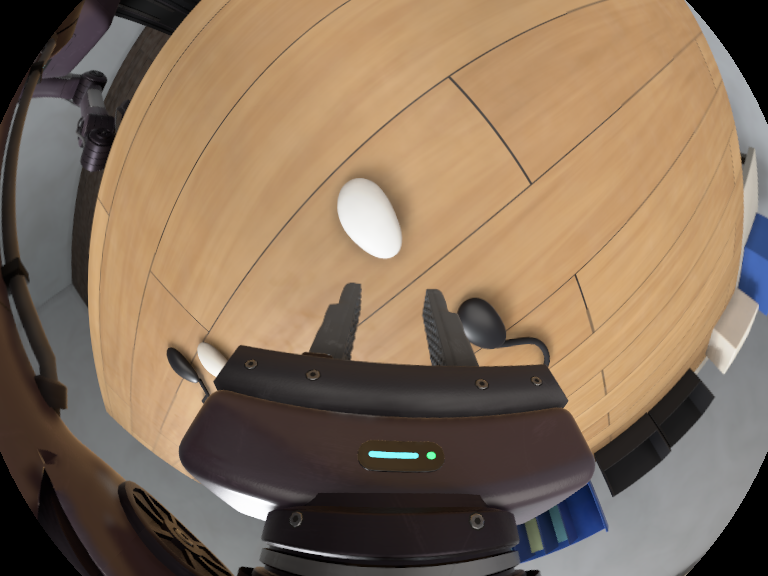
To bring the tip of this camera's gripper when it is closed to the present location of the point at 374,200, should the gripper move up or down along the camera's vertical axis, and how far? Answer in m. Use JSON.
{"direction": "up", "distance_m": 0.085}

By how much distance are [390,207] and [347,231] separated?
0.046 meters

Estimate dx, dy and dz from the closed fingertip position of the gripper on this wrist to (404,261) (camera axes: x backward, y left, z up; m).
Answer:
(-0.099, -0.016, 0.035)

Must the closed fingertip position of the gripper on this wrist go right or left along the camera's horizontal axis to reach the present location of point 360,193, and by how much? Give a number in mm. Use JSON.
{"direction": "left", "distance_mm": 27}

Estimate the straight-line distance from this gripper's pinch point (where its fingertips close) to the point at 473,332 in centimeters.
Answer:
15.5

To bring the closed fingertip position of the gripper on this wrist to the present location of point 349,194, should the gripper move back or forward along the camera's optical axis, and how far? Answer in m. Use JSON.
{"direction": "forward", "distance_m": 0.052}

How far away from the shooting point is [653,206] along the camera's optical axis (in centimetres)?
21.1

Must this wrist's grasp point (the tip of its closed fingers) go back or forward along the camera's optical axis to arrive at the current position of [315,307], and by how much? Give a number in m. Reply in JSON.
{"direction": "forward", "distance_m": 0.125}

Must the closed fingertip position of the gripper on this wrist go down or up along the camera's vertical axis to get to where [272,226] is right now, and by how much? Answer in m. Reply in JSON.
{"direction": "up", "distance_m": 0.073}

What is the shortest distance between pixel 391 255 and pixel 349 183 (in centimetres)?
7.9

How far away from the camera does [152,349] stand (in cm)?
34.2

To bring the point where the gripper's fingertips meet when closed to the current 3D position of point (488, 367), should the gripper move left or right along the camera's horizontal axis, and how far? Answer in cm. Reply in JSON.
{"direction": "right", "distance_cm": 2.9}

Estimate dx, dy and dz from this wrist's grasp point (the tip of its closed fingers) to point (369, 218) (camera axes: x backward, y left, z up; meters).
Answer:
(-0.054, 0.019, 0.069)

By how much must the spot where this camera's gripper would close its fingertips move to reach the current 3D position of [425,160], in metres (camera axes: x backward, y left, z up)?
(-0.052, -0.034, 0.129)

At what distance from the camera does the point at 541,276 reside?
0.878 ft

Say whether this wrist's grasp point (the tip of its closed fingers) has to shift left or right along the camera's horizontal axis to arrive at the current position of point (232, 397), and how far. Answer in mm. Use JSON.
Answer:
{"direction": "left", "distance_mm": 47}

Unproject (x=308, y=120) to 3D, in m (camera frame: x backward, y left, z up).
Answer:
(-0.197, 0.073, 0.161)

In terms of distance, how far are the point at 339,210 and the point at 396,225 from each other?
0.055 m

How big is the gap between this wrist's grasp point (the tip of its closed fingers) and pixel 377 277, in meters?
0.110

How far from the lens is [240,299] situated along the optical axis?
28.5 centimetres
